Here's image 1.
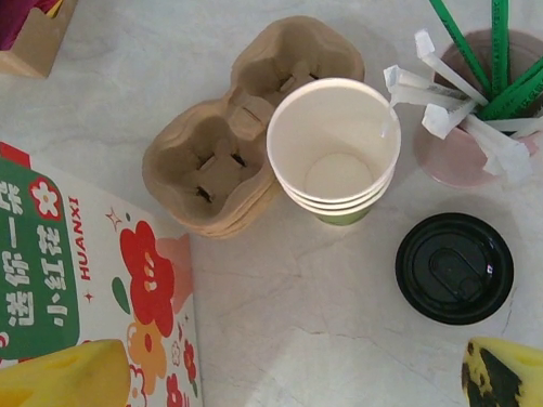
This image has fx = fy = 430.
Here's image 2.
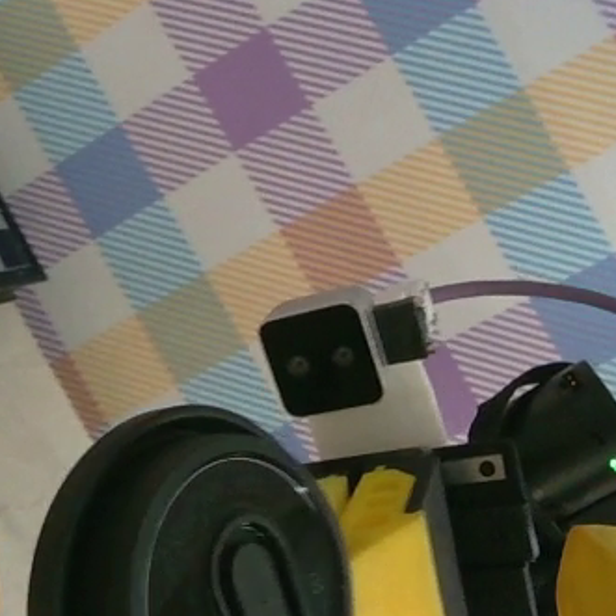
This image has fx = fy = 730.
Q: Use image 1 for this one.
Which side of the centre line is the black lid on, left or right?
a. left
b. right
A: b
